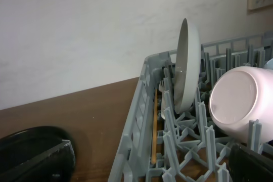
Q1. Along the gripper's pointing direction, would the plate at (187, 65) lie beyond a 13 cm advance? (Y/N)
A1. Y

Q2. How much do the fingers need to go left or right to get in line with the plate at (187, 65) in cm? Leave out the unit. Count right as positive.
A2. 5.2

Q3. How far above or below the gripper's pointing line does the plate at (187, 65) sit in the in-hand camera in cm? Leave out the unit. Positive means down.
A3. -0.4

